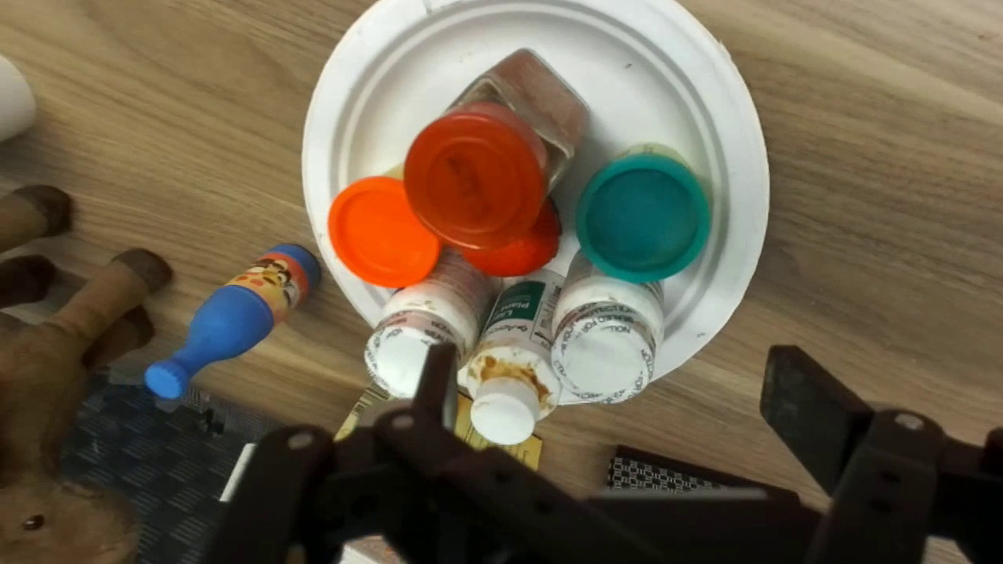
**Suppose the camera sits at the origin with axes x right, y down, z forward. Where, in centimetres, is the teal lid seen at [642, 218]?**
(5.3, -2.6, 22.0)

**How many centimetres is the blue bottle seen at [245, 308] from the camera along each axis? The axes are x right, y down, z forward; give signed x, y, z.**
(-12.4, 1.1, 27.7)

